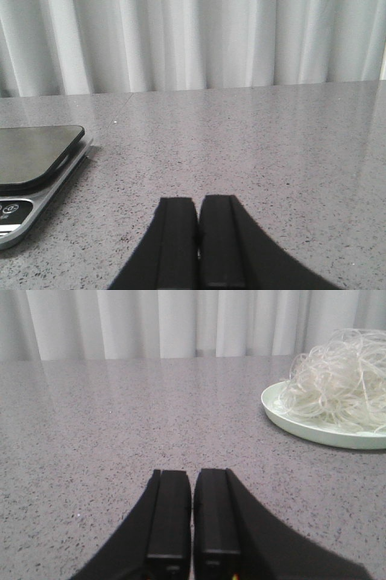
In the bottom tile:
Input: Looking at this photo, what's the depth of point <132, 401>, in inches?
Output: approx. 17.1 in
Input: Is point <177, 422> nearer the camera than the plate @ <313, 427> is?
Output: no
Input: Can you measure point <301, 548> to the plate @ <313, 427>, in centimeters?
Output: approx. 24.8 cm
